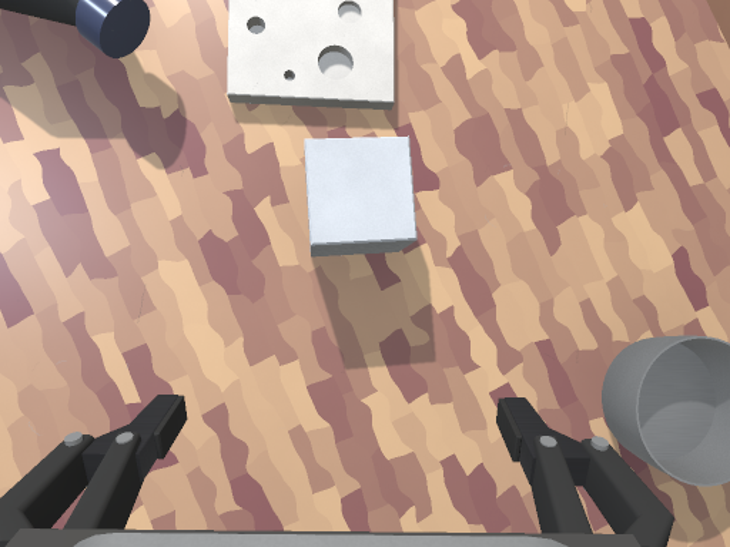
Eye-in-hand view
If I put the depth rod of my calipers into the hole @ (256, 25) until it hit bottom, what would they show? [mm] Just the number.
8

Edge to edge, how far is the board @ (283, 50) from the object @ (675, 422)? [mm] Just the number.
184

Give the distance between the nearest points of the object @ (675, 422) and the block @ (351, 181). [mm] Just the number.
132

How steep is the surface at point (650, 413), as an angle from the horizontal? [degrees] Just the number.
0

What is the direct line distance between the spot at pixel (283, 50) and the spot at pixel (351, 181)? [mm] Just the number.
93

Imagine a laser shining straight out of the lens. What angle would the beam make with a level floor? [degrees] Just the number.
82

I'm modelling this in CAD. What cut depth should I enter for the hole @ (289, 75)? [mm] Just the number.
8

